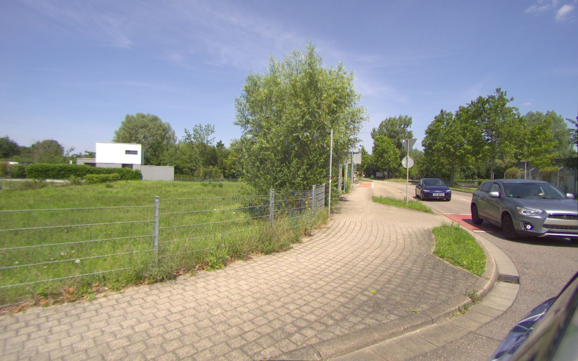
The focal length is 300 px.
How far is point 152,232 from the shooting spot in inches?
385

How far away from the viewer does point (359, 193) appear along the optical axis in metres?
22.8

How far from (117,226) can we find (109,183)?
3740cm

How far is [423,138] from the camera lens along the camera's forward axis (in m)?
50.3

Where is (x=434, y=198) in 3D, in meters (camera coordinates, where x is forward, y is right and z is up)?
(20.84, 10.43, -1.45)

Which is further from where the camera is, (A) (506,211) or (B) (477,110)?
(B) (477,110)

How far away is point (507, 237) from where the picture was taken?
27.1 feet

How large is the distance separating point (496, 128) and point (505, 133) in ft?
7.25

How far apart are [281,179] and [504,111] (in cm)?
3706

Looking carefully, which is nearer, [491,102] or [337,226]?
[337,226]

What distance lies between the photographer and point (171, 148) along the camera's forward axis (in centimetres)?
7126

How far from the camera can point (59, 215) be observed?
14.7m

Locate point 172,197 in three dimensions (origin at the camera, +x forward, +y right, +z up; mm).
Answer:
(26044, -9857, -1699)

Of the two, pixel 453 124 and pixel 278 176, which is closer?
pixel 278 176

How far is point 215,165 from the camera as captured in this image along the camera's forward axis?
67.6 m

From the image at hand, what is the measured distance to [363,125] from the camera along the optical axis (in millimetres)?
14290

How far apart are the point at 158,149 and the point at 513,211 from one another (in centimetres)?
7776

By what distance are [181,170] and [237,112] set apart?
6290 cm

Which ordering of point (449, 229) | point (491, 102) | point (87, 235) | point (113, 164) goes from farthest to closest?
point (113, 164), point (491, 102), point (87, 235), point (449, 229)

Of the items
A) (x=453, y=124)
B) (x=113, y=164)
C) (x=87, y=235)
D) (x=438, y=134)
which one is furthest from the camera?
(x=113, y=164)

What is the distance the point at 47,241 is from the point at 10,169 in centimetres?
5130

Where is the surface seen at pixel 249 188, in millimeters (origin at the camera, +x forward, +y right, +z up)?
(10991, -1303, -393)

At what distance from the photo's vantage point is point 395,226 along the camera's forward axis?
8687 mm
